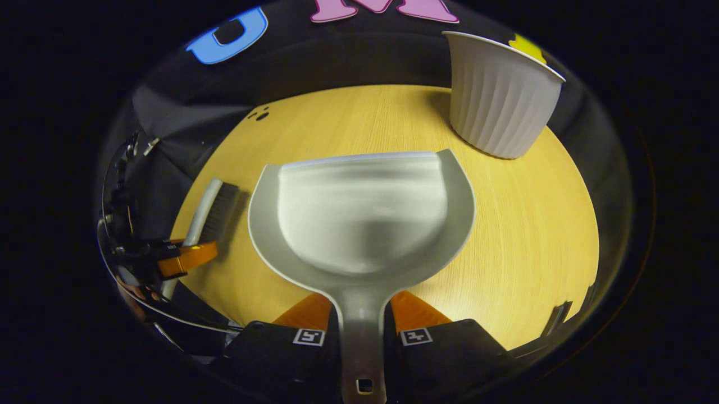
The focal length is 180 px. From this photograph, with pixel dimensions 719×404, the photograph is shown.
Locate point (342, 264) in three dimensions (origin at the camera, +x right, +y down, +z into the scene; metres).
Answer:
(-0.016, 0.058, 0.151)

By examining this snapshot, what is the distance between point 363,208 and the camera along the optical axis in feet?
0.554

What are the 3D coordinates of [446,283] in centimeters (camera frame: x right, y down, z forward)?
(8.5, 8.7, 14.8)

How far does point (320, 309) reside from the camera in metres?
0.094

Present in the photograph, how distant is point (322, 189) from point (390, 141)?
14.0 centimetres

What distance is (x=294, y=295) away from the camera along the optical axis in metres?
0.164

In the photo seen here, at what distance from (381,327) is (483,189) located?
0.676 feet

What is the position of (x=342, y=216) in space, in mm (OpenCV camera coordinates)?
(-17, 11, 169)

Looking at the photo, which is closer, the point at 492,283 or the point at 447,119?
the point at 492,283

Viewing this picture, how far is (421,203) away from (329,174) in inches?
3.77

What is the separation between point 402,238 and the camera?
6.09 inches

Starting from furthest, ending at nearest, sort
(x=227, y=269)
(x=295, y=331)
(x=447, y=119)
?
(x=447, y=119) > (x=227, y=269) > (x=295, y=331)

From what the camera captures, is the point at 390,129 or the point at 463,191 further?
the point at 390,129

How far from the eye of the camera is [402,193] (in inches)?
6.61

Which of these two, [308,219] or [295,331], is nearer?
[295,331]

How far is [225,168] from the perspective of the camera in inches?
10.98

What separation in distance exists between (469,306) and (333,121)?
1.205 ft

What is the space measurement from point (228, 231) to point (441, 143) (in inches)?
13.83

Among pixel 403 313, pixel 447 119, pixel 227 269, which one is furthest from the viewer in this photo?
pixel 447 119

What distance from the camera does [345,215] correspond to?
0.169m

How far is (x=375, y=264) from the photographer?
0.148 metres

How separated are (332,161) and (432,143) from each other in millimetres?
158

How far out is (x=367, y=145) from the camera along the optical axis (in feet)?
0.818
